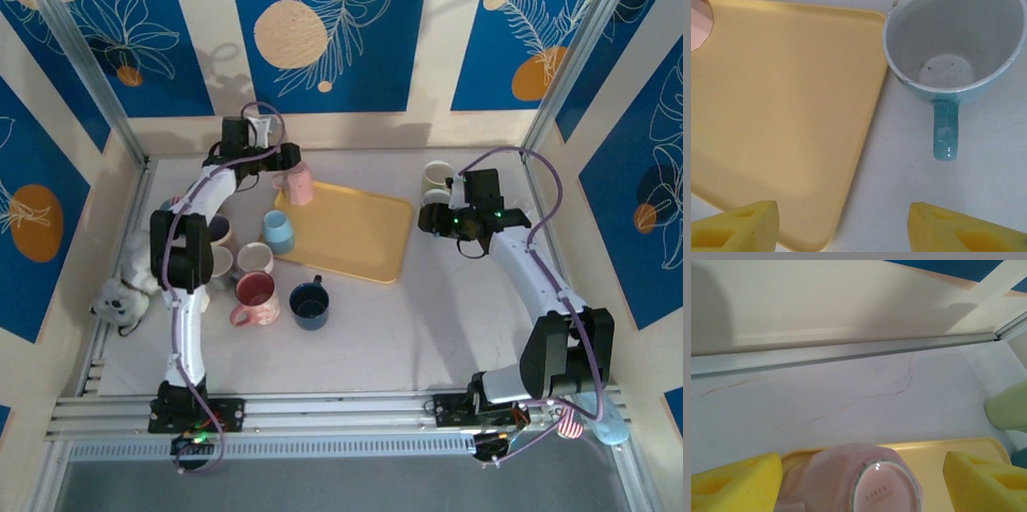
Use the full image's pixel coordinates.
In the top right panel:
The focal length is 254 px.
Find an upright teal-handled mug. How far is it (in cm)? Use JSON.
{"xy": [957, 39], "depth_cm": 21.9}
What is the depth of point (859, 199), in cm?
25.6
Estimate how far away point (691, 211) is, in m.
0.334
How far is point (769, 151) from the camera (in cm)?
30.3
